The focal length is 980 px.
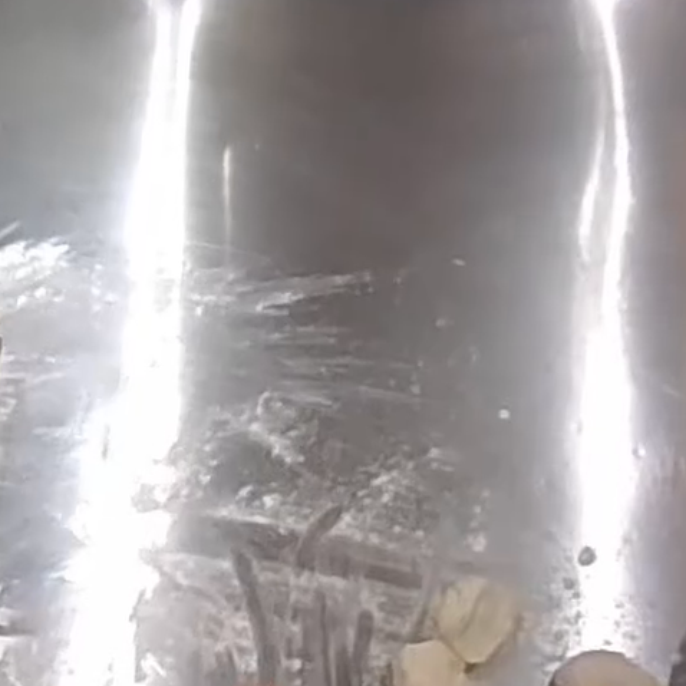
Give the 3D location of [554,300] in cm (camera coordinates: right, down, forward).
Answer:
(38.1, -7.6, 177.6)

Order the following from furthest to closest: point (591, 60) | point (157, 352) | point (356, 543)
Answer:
point (591, 60), point (157, 352), point (356, 543)

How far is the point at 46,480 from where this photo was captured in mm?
532

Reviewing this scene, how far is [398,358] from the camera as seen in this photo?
60.0cm

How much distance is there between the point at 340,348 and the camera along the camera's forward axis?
59.8 centimetres

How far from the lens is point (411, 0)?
1.705m

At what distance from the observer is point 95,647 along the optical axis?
1.570 feet

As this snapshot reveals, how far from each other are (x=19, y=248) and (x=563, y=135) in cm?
125.9

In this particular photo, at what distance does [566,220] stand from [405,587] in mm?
1315

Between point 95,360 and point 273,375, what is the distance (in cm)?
10.7

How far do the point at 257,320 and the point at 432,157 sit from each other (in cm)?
125.9

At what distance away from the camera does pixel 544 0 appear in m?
1.636

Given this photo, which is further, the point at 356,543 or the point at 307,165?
the point at 307,165

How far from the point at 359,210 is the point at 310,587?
142.1cm

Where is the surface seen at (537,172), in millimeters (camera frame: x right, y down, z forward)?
(341, -298, 1730)

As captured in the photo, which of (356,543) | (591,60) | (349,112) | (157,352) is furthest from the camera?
(349,112)

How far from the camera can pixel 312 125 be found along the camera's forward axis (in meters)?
1.829

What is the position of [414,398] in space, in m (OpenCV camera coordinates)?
(0.042, 0.033, 0.585)

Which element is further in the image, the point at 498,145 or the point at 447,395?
the point at 498,145

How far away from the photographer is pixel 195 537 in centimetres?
52.3

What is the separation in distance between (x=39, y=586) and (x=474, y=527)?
0.233 m

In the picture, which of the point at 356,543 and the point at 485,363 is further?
the point at 485,363

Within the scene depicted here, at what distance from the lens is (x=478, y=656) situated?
0.480 meters
